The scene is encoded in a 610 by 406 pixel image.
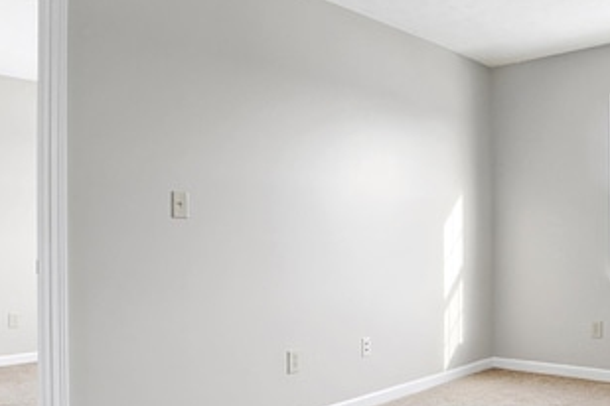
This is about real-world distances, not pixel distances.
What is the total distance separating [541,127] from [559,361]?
1.85 metres

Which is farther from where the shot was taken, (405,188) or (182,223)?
(405,188)

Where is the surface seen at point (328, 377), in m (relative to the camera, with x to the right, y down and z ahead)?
(0.15, 1.04, 4.03)

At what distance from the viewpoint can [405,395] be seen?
14.8 ft

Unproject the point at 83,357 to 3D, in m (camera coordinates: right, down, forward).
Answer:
(-0.92, 0.66, 2.98)

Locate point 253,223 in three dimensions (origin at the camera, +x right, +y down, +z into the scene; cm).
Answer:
(-26, 11, 368)

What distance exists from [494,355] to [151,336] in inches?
128

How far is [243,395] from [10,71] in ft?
14.0

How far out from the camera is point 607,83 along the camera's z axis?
4.88 meters

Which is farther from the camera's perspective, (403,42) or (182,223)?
(403,42)

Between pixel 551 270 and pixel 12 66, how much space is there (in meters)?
4.85

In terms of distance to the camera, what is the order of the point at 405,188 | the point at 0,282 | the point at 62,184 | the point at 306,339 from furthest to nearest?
the point at 0,282, the point at 405,188, the point at 306,339, the point at 62,184

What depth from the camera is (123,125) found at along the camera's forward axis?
10.4ft

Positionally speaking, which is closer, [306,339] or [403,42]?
[306,339]

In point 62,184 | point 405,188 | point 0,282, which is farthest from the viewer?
point 0,282

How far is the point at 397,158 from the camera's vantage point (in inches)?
183

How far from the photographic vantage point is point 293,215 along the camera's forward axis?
153 inches

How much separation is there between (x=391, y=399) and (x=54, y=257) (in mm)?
2430

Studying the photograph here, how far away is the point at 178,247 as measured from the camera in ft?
11.0

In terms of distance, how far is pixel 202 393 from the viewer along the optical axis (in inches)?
134

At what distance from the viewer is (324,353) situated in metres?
4.02

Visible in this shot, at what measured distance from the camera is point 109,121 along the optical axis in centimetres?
313

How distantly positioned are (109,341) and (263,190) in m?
1.14
